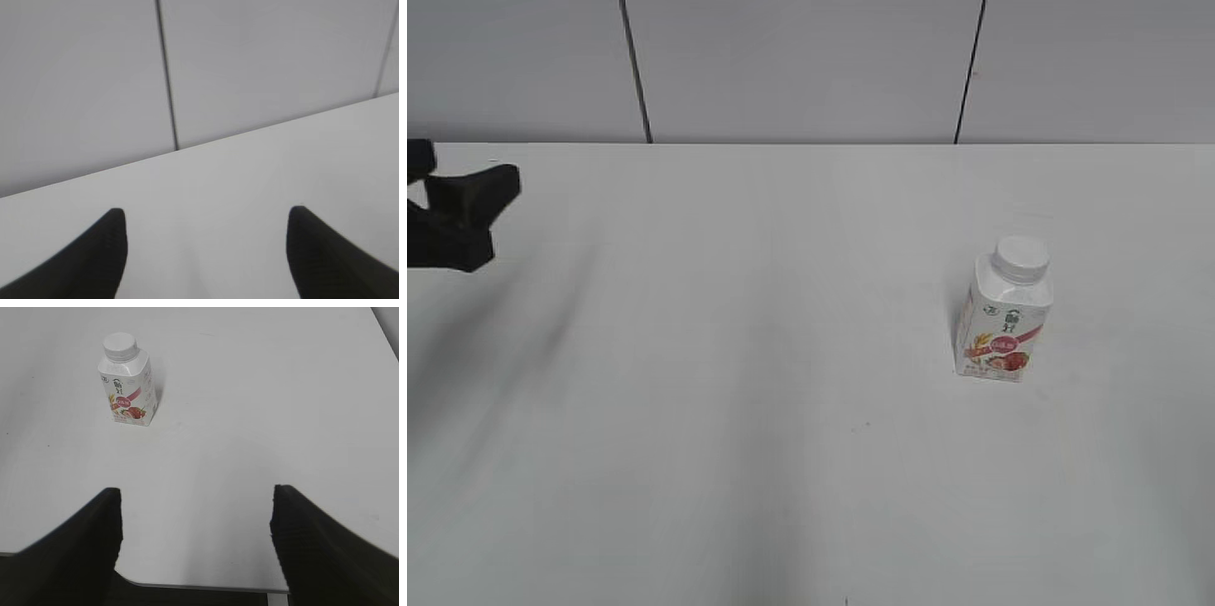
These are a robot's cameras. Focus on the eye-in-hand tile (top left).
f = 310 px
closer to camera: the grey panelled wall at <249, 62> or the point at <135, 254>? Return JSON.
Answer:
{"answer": "point at <135, 254>"}
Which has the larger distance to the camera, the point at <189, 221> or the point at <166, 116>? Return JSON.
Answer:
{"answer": "point at <166, 116>"}
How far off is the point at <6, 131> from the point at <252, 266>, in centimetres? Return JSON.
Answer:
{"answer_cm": 37}
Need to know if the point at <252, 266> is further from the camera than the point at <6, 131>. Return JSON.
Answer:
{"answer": false}
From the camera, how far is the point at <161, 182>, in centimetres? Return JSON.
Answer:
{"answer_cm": 45}
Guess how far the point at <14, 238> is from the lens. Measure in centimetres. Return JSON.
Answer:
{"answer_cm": 38}
